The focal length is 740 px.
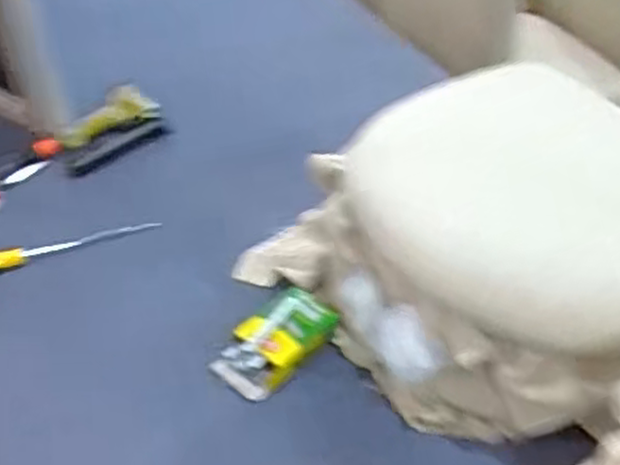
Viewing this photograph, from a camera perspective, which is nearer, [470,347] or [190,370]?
[470,347]

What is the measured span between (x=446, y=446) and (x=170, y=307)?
16.15 inches

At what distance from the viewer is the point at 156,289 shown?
103.8cm

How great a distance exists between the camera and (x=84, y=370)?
3.255 feet

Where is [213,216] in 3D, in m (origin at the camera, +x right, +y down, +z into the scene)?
(-0.145, -0.023, 1.109)

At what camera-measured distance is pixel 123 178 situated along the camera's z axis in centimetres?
114.8

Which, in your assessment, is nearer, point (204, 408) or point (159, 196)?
point (204, 408)

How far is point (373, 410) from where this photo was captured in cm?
89.1

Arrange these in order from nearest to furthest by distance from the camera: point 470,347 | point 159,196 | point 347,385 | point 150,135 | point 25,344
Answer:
point 470,347 < point 347,385 < point 25,344 < point 159,196 < point 150,135

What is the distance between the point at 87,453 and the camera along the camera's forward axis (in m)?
0.936

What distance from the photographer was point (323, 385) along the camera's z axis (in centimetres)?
90.5

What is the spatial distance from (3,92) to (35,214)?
1.046 feet

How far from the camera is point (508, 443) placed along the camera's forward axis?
0.847 m

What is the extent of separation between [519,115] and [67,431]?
708 mm

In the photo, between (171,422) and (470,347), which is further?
(171,422)

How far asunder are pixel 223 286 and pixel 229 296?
0.069ft

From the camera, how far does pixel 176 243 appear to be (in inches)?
42.74

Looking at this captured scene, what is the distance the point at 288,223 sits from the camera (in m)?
1.093

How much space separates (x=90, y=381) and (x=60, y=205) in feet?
0.952

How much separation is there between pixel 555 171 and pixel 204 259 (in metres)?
0.489

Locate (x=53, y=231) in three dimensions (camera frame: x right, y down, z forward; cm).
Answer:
(-37.4, -0.2, 107.7)

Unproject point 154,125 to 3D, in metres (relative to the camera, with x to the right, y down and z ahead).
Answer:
(-0.264, -0.182, 1.257)

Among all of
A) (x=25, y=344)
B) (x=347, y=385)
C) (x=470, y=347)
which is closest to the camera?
(x=470, y=347)
